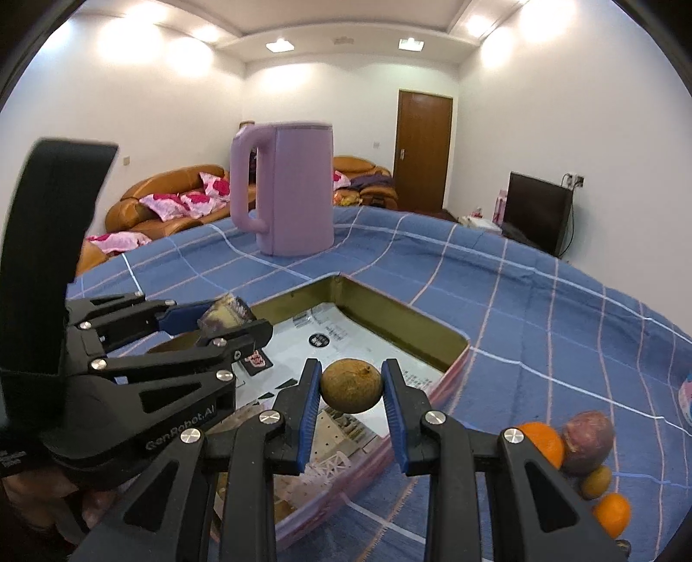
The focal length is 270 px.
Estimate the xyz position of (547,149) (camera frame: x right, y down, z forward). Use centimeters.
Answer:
(144.3, -107.5, 129.0)

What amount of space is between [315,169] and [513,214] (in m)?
1.882

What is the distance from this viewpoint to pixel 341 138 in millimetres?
3673

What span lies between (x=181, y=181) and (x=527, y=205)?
10.674ft

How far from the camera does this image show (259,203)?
378mm

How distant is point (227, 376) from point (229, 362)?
0.018 m

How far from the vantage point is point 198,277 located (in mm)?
333

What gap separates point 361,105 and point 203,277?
428.5 cm

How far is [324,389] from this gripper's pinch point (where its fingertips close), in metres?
0.026

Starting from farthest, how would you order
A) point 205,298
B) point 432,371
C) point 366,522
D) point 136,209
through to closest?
1. point 136,209
2. point 205,298
3. point 432,371
4. point 366,522

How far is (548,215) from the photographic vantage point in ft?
3.990

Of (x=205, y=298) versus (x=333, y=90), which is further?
(x=333, y=90)

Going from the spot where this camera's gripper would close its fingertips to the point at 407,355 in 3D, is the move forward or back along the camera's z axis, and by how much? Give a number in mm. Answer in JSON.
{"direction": "forward", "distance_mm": 95}

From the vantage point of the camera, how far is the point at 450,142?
353.6 cm

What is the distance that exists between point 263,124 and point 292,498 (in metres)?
0.405

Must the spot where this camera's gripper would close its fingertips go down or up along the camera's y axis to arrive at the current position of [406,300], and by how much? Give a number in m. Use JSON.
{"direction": "up", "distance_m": 0.033}

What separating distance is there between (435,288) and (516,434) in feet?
0.951

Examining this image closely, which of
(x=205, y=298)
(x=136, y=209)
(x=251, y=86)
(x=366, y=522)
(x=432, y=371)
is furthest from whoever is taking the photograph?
(x=251, y=86)

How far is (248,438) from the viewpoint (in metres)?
0.065

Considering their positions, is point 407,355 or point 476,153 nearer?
point 407,355

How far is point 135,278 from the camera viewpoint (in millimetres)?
299

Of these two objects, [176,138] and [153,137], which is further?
[176,138]

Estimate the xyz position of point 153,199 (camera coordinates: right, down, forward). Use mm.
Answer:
(-1670, -837, 1700)

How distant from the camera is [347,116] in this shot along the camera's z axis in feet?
11.433

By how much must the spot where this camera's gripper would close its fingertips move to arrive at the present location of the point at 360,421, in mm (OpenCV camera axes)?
(7, 49, 39)

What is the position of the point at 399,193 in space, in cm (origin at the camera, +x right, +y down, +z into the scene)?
(82.9, -169.9, 407.5)

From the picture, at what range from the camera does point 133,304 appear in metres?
0.127
